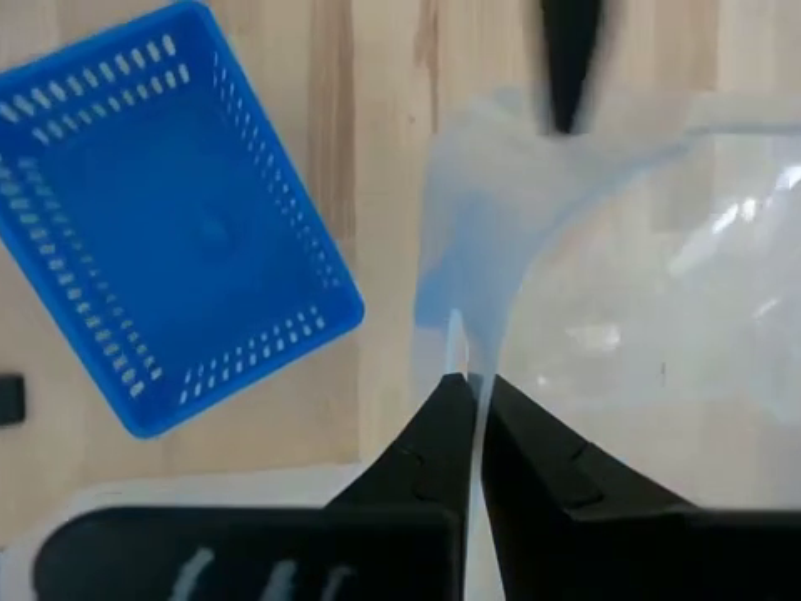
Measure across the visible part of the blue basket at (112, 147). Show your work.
Actual span ≈ 15.5 cm
Edge pixels: (60, 53), (242, 387)
Span in pixels = √((242 − 60)² + (387 − 53)²) = 380 px
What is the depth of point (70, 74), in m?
0.223
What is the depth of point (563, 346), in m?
0.344
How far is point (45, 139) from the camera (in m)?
0.254
